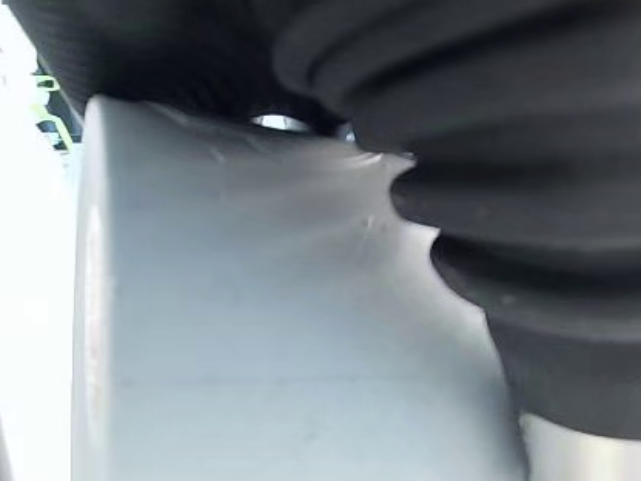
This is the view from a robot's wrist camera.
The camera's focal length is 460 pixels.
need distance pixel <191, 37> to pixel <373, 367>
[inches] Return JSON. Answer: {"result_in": 2.1}
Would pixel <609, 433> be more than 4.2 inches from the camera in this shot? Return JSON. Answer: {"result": false}
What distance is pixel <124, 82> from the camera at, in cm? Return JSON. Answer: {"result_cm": 7.6}
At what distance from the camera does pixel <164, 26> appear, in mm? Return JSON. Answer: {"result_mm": 67}
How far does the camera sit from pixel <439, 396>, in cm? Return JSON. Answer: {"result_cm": 7.2}
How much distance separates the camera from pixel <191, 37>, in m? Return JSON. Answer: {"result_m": 0.069}
